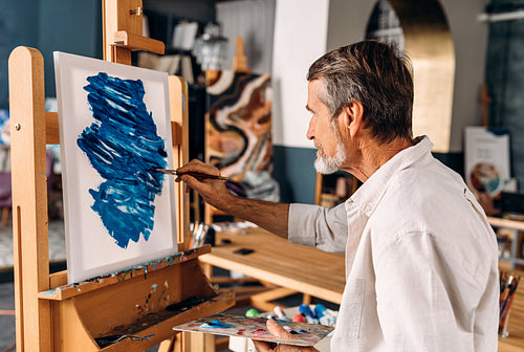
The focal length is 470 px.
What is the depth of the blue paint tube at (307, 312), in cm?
213.5
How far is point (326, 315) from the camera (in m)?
2.102
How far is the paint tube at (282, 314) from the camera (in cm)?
206.6
